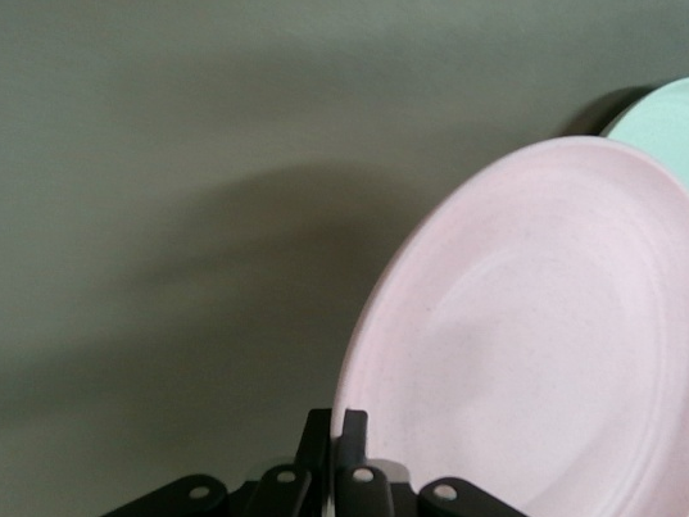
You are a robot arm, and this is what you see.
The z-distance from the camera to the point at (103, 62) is 0.217 meters.
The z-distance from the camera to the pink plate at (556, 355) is 0.199 meters.
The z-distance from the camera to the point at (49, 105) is 0.215 meters.
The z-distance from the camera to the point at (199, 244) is 0.255 meters.
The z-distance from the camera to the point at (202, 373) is 0.278 meters.
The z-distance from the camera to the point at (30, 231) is 0.227 meters.
